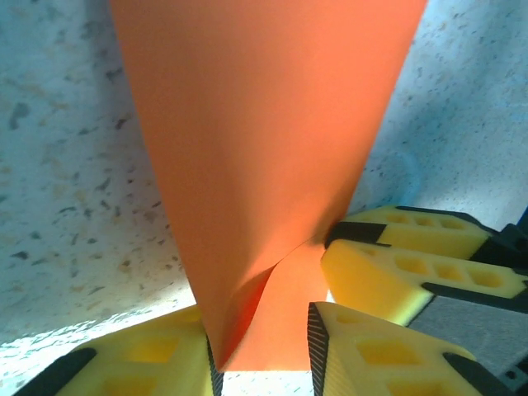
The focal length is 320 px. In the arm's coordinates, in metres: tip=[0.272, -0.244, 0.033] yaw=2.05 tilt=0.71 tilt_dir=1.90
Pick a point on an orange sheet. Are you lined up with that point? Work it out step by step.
Orange sheet: at (262, 95)
Going straight down, the gripper lands at: (245, 292)
Gap right in the image ≈ 0.014 m
Gap up in the image ≈ 0.057 m
Image right, in the arm's axes = (cos(yaw), sin(yaw)) = (cos(2.05), sin(2.05)) = (-0.461, 0.887)
Image up, in the arm's axes = (-sin(yaw), cos(yaw)) = (-0.887, -0.461)
Move = gap right × image right + gap up × image up = 0.014 × (-0.461, 0.887) + 0.057 × (-0.887, -0.461) = (-0.057, -0.014) m
Target = tip + move = (0.272, -0.244) + (-0.057, -0.014) = (0.215, -0.258) m
Length of the move = √((-0.057)² + (-0.014)²) = 0.059 m
Lined up (within 0.02 m)? 0.059 ≥ 0.02, so no
